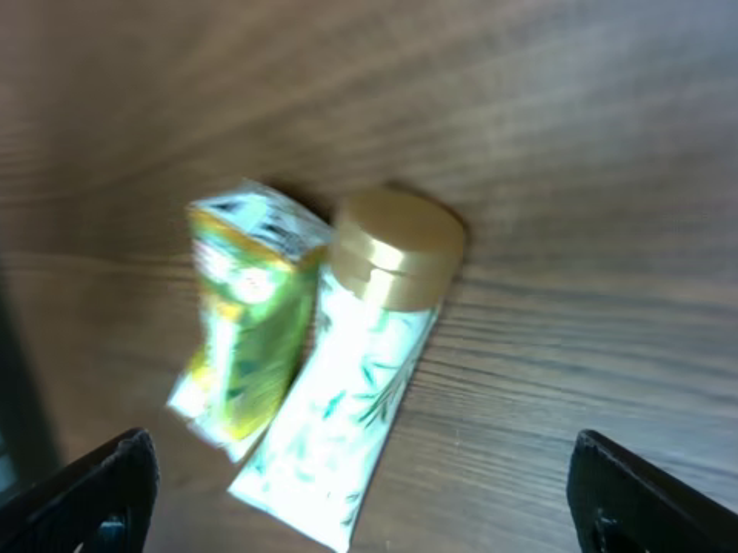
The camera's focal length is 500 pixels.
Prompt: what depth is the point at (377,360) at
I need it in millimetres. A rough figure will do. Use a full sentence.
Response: The point at (377,360) sits 189 millimetres from the camera.

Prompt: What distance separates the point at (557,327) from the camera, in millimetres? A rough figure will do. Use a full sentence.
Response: The point at (557,327) is at a depth of 195 millimetres.

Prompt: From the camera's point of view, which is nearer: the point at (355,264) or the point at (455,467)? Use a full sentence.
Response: Looking at the point at (355,264) and the point at (455,467), what sits nearer the lens is the point at (355,264).

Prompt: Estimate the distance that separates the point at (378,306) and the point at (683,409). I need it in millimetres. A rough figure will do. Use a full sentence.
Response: Measured in 3D, the distance from the point at (378,306) to the point at (683,409) is 116 millimetres.

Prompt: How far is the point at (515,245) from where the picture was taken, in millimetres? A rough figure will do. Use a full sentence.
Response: The point at (515,245) sits 194 millimetres from the camera.

